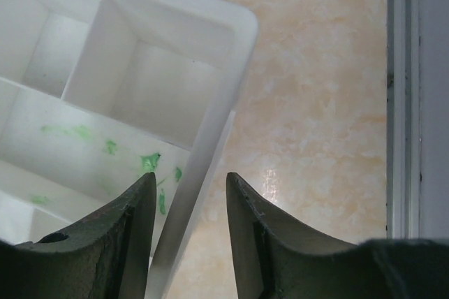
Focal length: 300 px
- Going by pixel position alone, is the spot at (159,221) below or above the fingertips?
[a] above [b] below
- b
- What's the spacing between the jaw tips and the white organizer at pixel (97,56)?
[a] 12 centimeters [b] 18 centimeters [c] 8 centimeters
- c
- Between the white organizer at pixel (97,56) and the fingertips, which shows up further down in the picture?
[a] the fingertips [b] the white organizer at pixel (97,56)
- a
